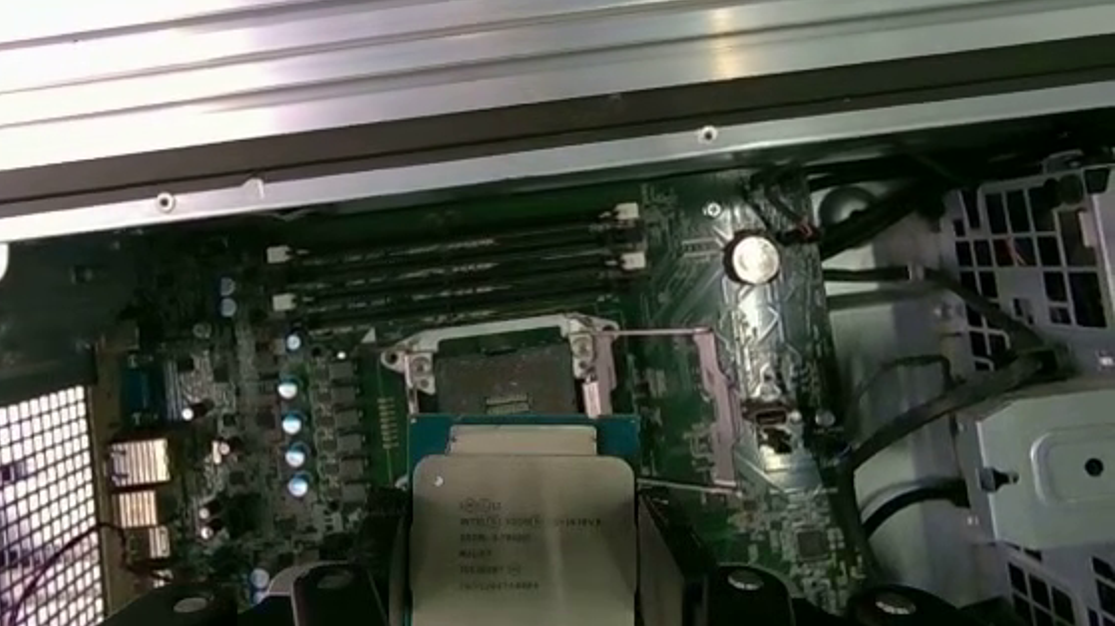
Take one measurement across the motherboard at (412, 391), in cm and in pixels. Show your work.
True span ~ 31.0 cm
Edges: (96, 391), (836, 391)
Span in the image = 836 - 96 = 740 px
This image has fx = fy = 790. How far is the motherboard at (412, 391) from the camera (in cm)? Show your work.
Depth = focal length * true span / span in the image = 790 * 31.0 / 740 = 33.1 cm
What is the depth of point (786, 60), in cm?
36.6
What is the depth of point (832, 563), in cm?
33.3
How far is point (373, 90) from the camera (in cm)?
37.3
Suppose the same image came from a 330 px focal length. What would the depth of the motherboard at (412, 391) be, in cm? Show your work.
Depth = focal length * true span / span in the image = 330 * 31.0 / 740 = 13.8 cm
